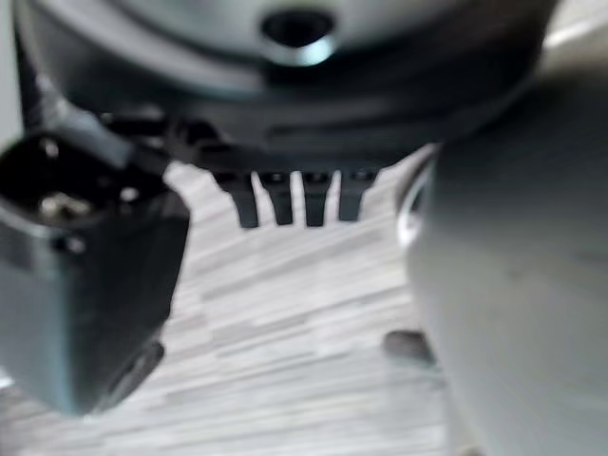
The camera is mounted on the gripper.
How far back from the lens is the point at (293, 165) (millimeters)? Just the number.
84
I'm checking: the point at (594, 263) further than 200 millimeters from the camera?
No.
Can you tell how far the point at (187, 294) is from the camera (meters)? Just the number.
0.794
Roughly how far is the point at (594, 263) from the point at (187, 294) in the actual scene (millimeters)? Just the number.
834
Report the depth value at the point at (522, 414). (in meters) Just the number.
0.078
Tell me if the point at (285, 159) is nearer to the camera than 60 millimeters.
No.
